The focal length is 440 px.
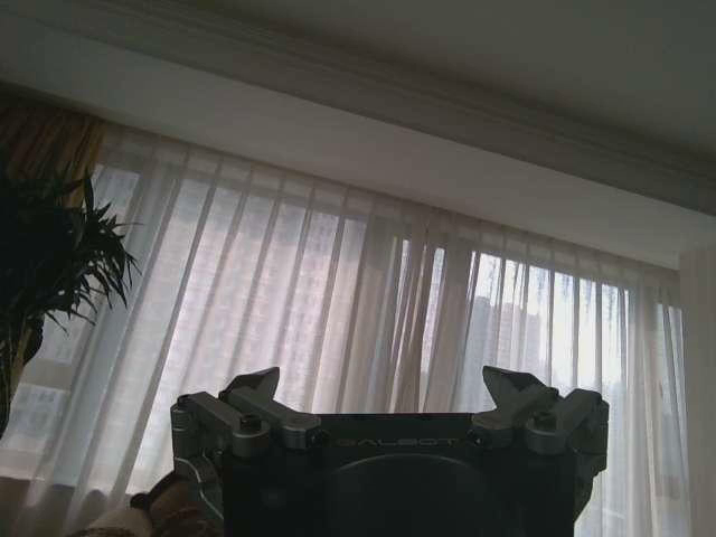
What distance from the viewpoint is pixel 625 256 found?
279.8 centimetres

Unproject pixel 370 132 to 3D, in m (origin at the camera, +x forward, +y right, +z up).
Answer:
(1.967, 0.046, 0.632)

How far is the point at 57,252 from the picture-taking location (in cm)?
154.3

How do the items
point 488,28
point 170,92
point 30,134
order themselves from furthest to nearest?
point 30,134 → point 170,92 → point 488,28

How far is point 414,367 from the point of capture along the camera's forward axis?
2.519 metres

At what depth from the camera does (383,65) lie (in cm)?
185.2

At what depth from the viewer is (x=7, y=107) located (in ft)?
7.508

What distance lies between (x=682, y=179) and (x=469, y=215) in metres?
1.055

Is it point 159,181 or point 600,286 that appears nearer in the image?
point 159,181

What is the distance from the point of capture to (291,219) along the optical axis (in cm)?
260.2

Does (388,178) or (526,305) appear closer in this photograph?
(388,178)

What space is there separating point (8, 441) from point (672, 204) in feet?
10.896

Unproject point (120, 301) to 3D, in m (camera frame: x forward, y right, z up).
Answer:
(2.273, -1.245, -0.143)

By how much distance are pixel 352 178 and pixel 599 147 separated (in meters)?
1.233

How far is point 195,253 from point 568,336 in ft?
7.624

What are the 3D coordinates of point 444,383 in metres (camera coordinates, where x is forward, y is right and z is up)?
(2.564, 0.490, -0.635)

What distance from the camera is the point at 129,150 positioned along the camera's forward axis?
8.278 feet

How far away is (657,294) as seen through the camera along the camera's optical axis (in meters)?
3.010

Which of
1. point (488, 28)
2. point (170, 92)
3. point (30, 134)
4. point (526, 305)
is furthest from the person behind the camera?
point (526, 305)

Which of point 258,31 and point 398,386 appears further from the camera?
point 398,386

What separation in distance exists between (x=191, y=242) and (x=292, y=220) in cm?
57.6

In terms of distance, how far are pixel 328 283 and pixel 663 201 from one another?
1726 mm

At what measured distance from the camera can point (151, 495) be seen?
61.87 inches
